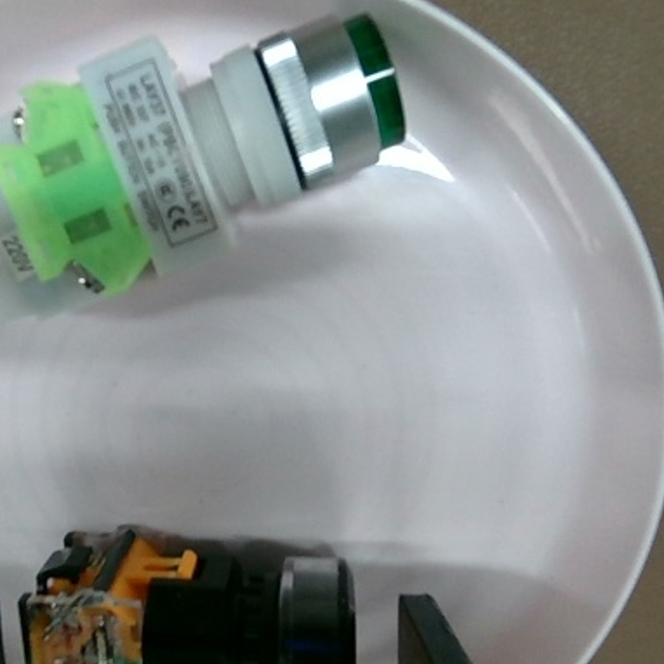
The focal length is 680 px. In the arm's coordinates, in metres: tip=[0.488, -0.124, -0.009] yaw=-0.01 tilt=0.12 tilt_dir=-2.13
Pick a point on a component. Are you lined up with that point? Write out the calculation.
Component: at (157, 640)
Where the gripper would land: (199, 609)
Offset right in the picture ≈ -0.004 m
Offset up in the picture ≈ 0.012 m, ignoring height (the point only appears below the landing spot because of the viewpoint)
Picture right, in the arm's axes = (cos(yaw), sin(yaw)) = (cos(-0.01), sin(-0.01)) = (1.000, -0.010)
Picture up, in the arm's axes = (-sin(yaw), cos(yaw)) = (0.010, 1.000)
Move = offset right * picture right + offset up * picture up = -0.004 * (1.000, -0.010) + 0.012 * (0.010, 1.000) = (-0.004, 0.012) m
Goal = tip + move = (0.488, -0.124) + (-0.004, 0.012) = (0.484, -0.112) m
Distance to move = sqrt((-0.004)^2 + 0.012^2) = 0.013 m
Lined up (within 0.02 m)? 0.013 < 0.02, so yes
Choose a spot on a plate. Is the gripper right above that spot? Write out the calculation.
Plate: at (416, 379)
Where the gripper would land: (199, 609)
Offset right in the picture ≈ 0.048 m
Offset up in the picture ≈ 0.058 m
Picture right, in the arm's axes = (cos(yaw), sin(yaw)) = (cos(-0.01), sin(-0.01)) = (1.000, -0.010)
Picture up, in the arm's axes = (-sin(yaw), cos(yaw)) = (0.010, 1.000)
Move = offset right * picture right + offset up * picture up = 0.048 * (1.000, -0.010) + 0.058 * (0.010, 1.000) = (0.049, 0.058) m
Goal = tip + move = (0.488, -0.124) + (0.049, 0.058) = (0.537, -0.066) m
Distance to move = sqrt(0.049^2 + 0.058^2) = 0.076 m
Lined up (within 0.02 m)? 0.076 >= 0.02, so no
